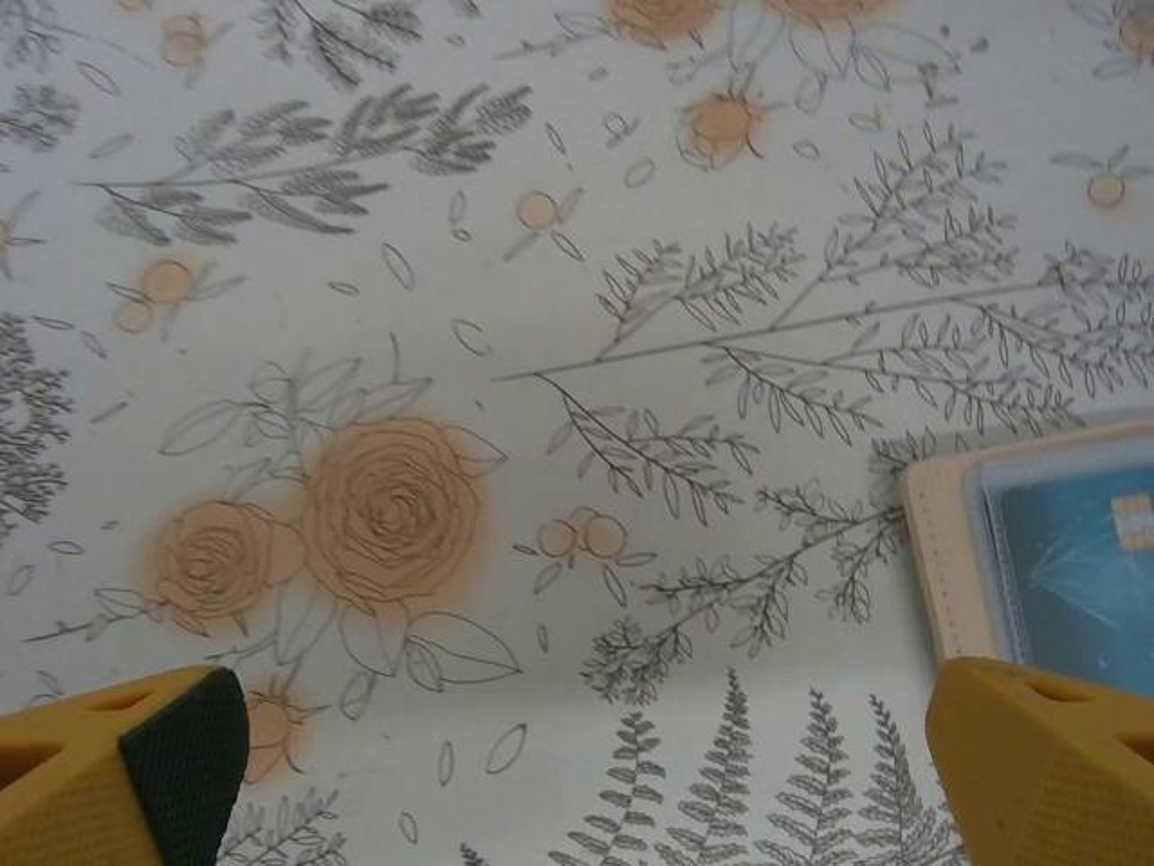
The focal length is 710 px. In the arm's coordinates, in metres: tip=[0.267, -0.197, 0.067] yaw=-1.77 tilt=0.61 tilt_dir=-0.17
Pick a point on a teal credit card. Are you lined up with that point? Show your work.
Teal credit card: at (1068, 518)
Going straight down, the gripper lands at: (589, 640)
Error right in the picture ≈ 0.099 m
Error up in the picture ≈ 0.024 m
Picture right, in the arm's axes = (cos(yaw), sin(yaw)) = (cos(-1.77), sin(-1.77)) = (-0.198, -0.980)
Picture up, in the arm's axes = (-sin(yaw), cos(yaw)) = (0.980, -0.198)
Move = error right * picture right + error up * picture up = 0.099 * (-0.198, -0.980) + 0.024 * (0.980, -0.198) = (0.004, -0.102) m
New position = tip + move = (0.267, -0.197) + (0.004, -0.102) = (0.271, -0.299) m
Length of the move = sqrt(0.004^2 + (-0.102)^2) = 0.102 m
Lined up (within 0.02 m)? 0.102 >= 0.02, so no
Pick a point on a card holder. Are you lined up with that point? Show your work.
Card holder: at (943, 488)
Going straight down, the gripper lands at: (589, 640)
Error right in the picture ≈ 0.076 m
Error up in the picture ≈ 0.031 m
Picture right, in the arm's axes = (cos(yaw), sin(yaw)) = (cos(-1.77), sin(-1.77)) = (-0.198, -0.980)
Picture up, in the arm's axes = (-sin(yaw), cos(yaw)) = (0.980, -0.198)
Move = error right * picture right + error up * picture up = 0.076 * (-0.198, -0.980) + 0.031 * (0.980, -0.198) = (0.015, -0.081) m
New position = tip + move = (0.267, -0.197) + (0.015, -0.081) = (0.282, -0.278) m
Length of the move = sqrt(0.015^2 + (-0.081)^2) = 0.082 m
Lined up (within 0.02 m)? 0.082 >= 0.02, so no
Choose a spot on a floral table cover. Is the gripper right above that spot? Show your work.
Floral table cover: at (482, 361)
Going straight down, the gripper lands at: (589, 640)
Error right in the picture ≈ -0.023 m
Error up in the picture ≈ 0.063 m
Picture right, in the arm's axes = (cos(yaw), sin(yaw)) = (cos(-1.77), sin(-1.77)) = (-0.198, -0.980)
Picture up, in the arm's axes = (-sin(yaw), cos(yaw)) = (0.980, -0.198)
Move = error right * picture right + error up * picture up = -0.023 * (-0.198, -0.980) + 0.063 * (0.980, -0.198) = (0.066, 0.010) m
New position = tip + move = (0.267, -0.197) + (0.066, 0.010) = (0.333, -0.187) m
Length of the move = sqrt(0.066^2 + 0.010^2) = 0.067 m
Lined up (within 0.02 m)? 0.067 >= 0.02, so no
